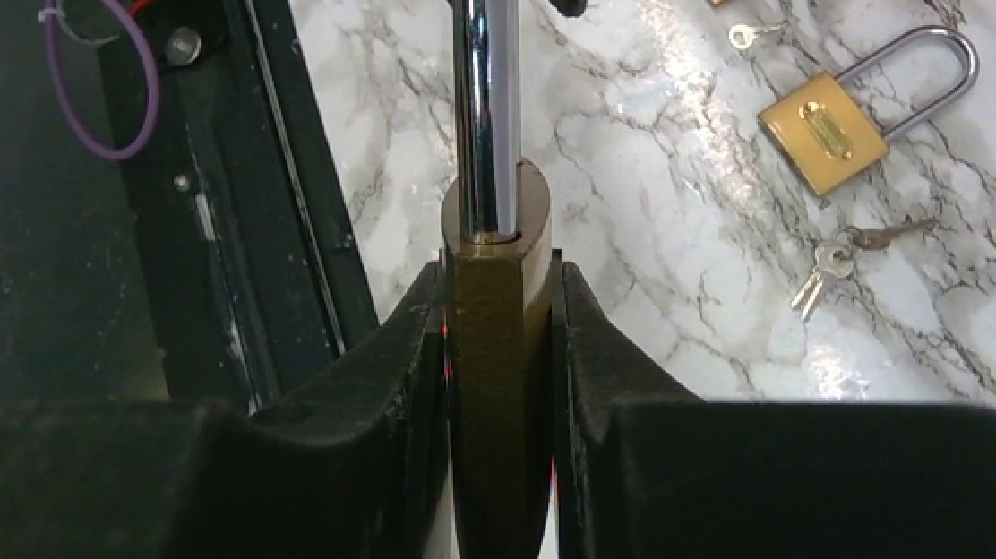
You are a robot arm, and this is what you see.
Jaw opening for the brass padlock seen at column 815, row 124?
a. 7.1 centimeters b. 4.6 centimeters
b.
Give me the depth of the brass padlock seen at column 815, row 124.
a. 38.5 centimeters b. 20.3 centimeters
a.
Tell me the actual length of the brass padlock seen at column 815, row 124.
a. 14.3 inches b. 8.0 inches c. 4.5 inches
c.
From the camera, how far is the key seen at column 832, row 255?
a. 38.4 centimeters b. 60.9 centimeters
a.
